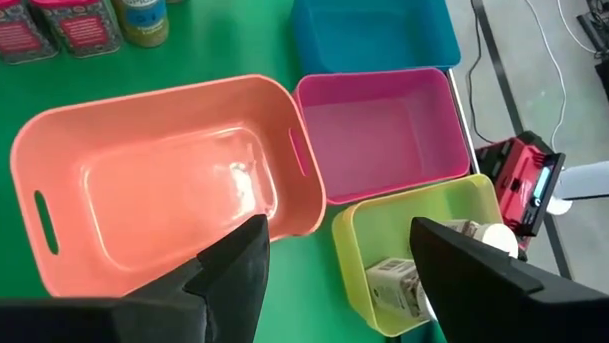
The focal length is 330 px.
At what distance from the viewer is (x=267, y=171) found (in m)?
0.350

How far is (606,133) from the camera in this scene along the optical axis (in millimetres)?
1991

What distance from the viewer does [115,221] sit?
29.7 cm

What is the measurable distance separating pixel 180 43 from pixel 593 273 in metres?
2.277

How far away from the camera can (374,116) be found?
406 millimetres

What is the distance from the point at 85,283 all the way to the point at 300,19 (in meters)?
0.322

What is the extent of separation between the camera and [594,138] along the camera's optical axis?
6.387 ft

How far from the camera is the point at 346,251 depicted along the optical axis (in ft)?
1.069

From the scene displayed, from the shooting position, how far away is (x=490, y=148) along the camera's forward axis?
4.420 ft

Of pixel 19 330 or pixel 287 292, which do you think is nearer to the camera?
pixel 19 330

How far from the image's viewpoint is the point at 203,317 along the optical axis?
58 mm

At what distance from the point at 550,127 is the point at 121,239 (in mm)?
2235

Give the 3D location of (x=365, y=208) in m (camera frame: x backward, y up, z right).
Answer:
(-0.375, -0.043, 0.071)

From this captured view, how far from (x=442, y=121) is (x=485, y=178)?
82mm

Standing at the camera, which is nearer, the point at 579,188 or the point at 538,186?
the point at 538,186

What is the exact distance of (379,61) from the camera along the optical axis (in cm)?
42.6

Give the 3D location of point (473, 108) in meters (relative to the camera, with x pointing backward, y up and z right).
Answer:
(-1.660, 0.328, 0.879)

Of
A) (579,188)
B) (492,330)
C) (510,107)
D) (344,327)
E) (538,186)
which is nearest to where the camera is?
(492,330)

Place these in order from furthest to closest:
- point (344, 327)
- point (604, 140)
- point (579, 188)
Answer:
point (604, 140)
point (579, 188)
point (344, 327)

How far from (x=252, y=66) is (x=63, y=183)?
8.48 inches

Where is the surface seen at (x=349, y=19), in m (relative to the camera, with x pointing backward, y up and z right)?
(-0.424, 0.199, 0.059)

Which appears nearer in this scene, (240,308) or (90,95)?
(240,308)

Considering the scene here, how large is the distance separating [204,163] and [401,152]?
0.785 feet
